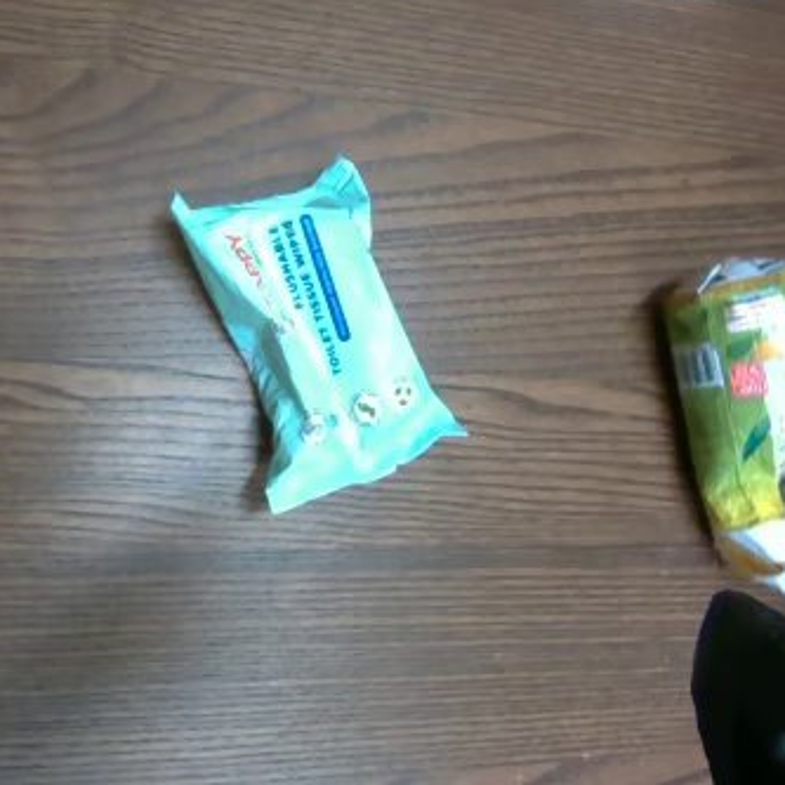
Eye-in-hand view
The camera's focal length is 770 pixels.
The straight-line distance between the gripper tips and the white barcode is 0.298 meters.
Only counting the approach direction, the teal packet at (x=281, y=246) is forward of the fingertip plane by 0.205 meters.
